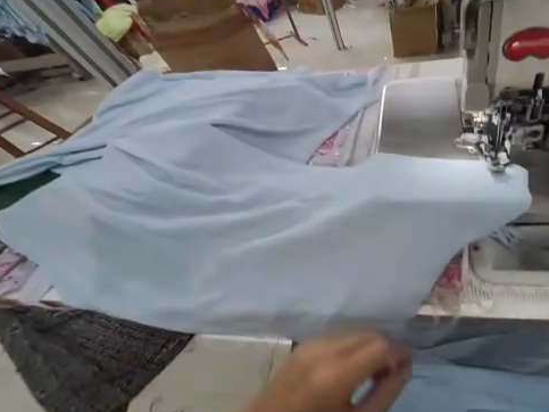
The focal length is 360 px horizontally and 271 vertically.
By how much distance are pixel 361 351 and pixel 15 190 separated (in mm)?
543

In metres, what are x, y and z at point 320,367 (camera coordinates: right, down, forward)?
(0.032, 0.134, 0.240)

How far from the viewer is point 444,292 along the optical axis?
0.283m

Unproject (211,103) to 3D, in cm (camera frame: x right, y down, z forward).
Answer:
(-7.9, -18.1, 48.6)

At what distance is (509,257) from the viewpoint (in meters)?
0.313

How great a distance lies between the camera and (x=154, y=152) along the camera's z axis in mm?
466

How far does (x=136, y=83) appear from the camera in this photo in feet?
2.008

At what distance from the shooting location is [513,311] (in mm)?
267

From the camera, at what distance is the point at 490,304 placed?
27.6cm

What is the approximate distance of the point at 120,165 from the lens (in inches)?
18.72

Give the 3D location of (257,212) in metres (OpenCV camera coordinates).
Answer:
(-0.014, 0.007, 0.388)

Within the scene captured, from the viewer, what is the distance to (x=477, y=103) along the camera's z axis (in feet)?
0.680

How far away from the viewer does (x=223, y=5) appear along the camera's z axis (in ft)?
5.619
